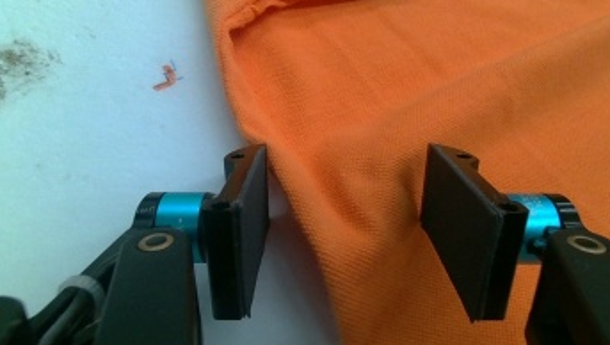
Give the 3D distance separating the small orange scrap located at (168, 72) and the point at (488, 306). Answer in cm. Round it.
That's roughly 12 cm.

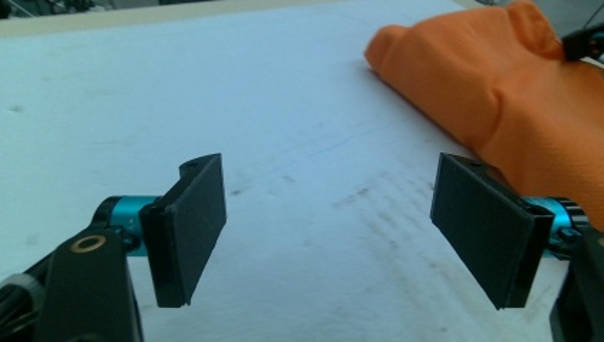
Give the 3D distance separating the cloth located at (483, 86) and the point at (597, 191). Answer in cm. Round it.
That's roughly 9 cm.

